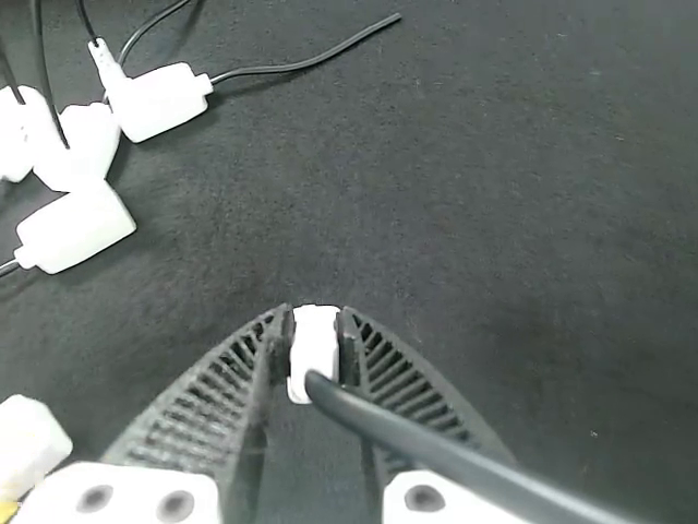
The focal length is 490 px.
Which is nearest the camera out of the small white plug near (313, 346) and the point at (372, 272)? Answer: Between the small white plug near (313, 346) and the point at (372, 272), the one closer to the camera is the small white plug near (313, 346).
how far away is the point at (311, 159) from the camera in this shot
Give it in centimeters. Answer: From the lens, the point at (311, 159) is about 27.5 centimeters away.
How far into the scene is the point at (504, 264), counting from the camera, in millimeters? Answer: The camera is separated from the point at (504, 264) by 238 millimeters.
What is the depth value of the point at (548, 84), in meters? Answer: Measured from the camera, the point at (548, 84) is 0.278 meters away.
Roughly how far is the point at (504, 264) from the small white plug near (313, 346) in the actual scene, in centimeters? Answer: From the point at (504, 264) to the small white plug near (313, 346) it is 14.4 centimeters.
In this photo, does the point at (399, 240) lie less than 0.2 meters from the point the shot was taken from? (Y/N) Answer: N
